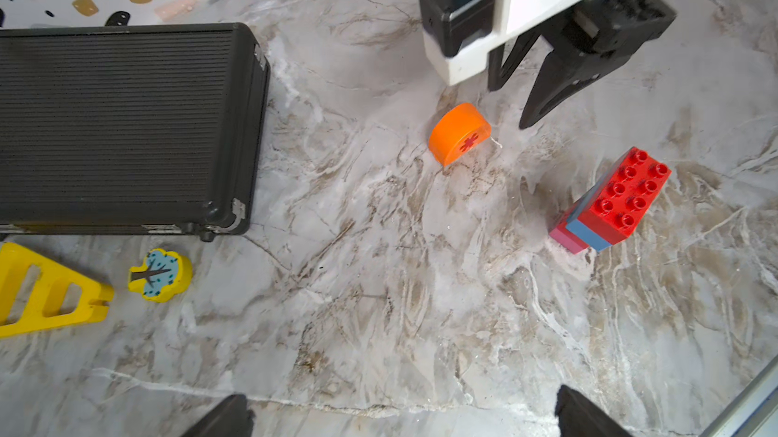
Only counting the approach direction, the small yellow disc seen at (x=159, y=274) is forward of the fingertip plane by 19.7 cm.
Taken left-right from the claw, the small yellow disc seen at (x=159, y=274) is located 24.3 cm left.
